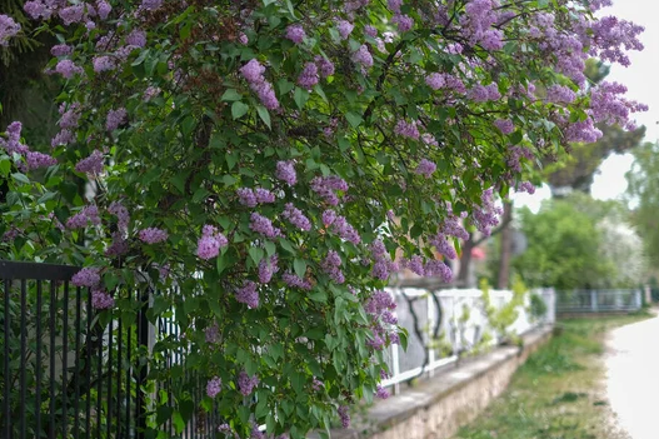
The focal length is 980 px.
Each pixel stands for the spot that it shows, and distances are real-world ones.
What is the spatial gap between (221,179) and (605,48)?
6.10ft

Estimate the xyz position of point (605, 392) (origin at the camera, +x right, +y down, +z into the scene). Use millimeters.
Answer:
(3851, 2405, 13732)

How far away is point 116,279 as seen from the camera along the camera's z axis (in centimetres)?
376

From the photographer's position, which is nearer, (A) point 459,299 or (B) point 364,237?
(B) point 364,237

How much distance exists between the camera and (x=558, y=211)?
1768 inches

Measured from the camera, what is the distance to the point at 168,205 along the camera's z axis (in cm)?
401

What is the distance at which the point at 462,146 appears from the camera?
4.27 meters

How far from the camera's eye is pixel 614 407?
11990 mm

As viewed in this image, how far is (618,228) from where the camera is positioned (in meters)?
52.9

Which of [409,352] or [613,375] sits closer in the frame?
[409,352]

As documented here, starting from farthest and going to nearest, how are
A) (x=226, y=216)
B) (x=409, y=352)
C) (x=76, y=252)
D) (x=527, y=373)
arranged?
(x=527, y=373) → (x=409, y=352) → (x=76, y=252) → (x=226, y=216)

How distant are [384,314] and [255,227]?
45.8 inches

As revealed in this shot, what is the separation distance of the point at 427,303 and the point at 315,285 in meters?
8.22

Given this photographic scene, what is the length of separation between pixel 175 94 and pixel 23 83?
3.01 metres

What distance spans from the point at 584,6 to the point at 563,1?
0.10 metres

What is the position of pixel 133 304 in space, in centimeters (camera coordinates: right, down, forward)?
(-78, 34, 393)

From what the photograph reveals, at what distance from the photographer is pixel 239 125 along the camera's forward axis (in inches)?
156

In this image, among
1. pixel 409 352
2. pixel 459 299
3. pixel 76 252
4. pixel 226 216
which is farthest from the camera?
pixel 459 299

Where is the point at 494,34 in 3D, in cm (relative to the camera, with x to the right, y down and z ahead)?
(65, -73, 390)

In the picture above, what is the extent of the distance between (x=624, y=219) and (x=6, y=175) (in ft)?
170

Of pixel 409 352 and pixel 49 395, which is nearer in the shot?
pixel 49 395

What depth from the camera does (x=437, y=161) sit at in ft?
14.2

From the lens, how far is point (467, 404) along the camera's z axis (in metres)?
11.7
